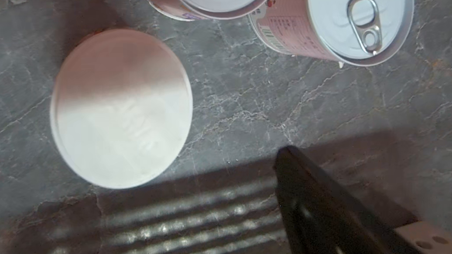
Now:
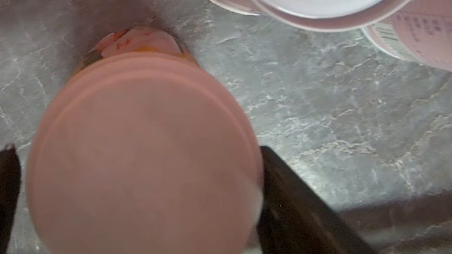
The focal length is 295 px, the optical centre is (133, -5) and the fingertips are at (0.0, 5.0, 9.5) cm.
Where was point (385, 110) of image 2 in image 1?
[272, 88]
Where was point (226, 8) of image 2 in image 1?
[167, 15]
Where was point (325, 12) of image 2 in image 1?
[222, 9]
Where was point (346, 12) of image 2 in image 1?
[234, 8]
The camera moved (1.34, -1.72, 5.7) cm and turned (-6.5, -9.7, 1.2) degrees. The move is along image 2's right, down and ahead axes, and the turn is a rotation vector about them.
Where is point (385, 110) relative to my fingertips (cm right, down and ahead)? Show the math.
Match in image 1: (272, 88)
Lens distortion: small
With the camera's turn undone = (272, 88) rotated by (6.5, 9.7, -1.2) degrees = (335, 56)
Parallax in y = 56 - 110 = -54 px
Pixels from centre = 56 - (-5) = 61 px
Depth = (focal length × move down - pixels from centre × move ahead) / parallax = (295 × (-1.72) - 61 × 5.7) / (-54) = (-507.4 - 347.7) / (-54) = -855.1 / (-54) = 15.8 cm
Right of the camera ≈ 13.6 cm
Down from the camera ≈ 5.8 cm
From the fingertips = (right, down, depth) - fingertips = (13.6, 5.8, 15.8) - (0.0, 5.0, 9.5) = (13.6, 0.8, 6.3) cm
Would the fingertips close on that exact spot? no
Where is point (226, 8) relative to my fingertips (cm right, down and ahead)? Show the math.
Match in image 1: (167, 15)
Lens distortion: small
With the camera's turn undone = (167, 15) rotated by (6.5, 9.7, -1.2) degrees = (219, -20)
Parallax in y = -20 - 8 = -28 px
Pixels from centre = -20 - (-5) = -15 px
Depth = (focal length × move down - pixels from centre × move ahead) / parallax = (295 × (-1.72) - (-15) × 5.7) / (-28) = (-507.4 - (-85.5)) / (-28) = -421.9 / (-28) = 15.1 cm
Right of the camera = (x - centre x) × depth / focal length = (226 - 133) × 15.1 / 295 = 4.8 cm
Down from the camera = (y - centre y) × depth / focal length = (8 - (-5)) × 15.1 / 295 = 0.7 cm
From the fingertips = (right, down, depth) - fingertips = (4.8, 0.7, 15.1) - (0.0, 5.0, 9.5) = (4.8, -4.3, 5.6) cm
Would the fingertips close on that exact spot? no
